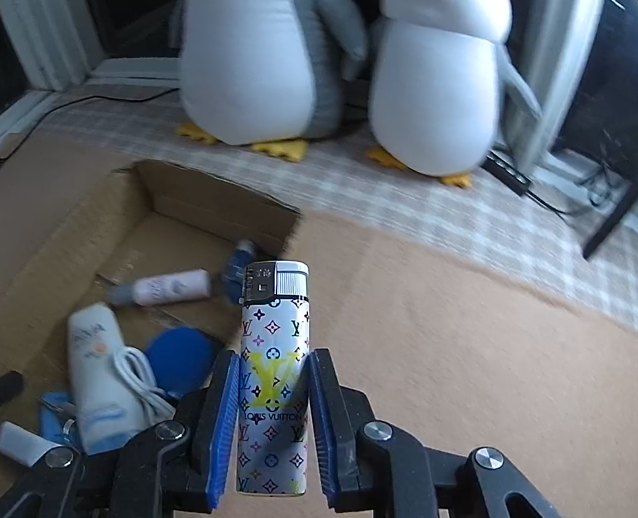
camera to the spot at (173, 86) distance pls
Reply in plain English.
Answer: It's 46.0 centimeters away.
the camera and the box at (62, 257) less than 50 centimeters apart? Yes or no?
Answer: Yes.
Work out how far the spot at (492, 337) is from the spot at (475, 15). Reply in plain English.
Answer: 24.1 centimeters or so.
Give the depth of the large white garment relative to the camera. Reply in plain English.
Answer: This image doesn't seem to have a large white garment in it.
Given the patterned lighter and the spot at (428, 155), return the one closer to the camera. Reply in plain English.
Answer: The patterned lighter, it seems.
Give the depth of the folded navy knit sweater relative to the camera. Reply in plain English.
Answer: I don't see the folded navy knit sweater anywhere in the frame.
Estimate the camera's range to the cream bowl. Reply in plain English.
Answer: I can't spot any cream bowl.
